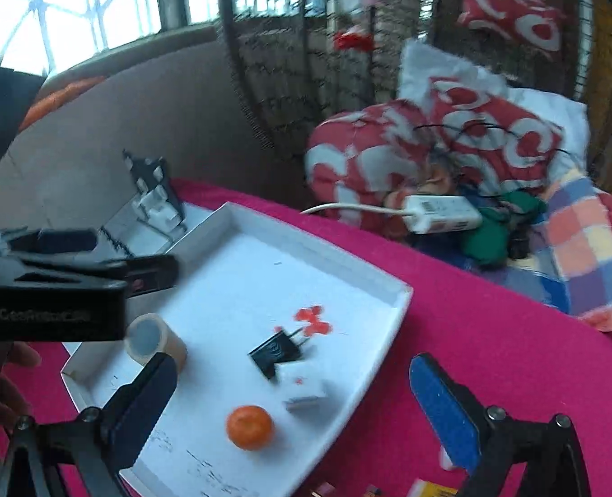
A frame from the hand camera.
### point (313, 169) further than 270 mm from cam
yes

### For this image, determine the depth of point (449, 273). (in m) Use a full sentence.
The camera sees point (449, 273) at a depth of 0.317 m.

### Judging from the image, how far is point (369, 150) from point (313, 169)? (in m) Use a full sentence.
A string stretched from point (369, 150) to point (313, 169) would measure 0.086 m.

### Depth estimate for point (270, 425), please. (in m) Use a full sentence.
Looking through the camera, point (270, 425) is about 0.191 m away.

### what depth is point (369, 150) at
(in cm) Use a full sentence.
From the lens, point (369, 150) is about 36.9 cm away.

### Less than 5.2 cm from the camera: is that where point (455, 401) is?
no

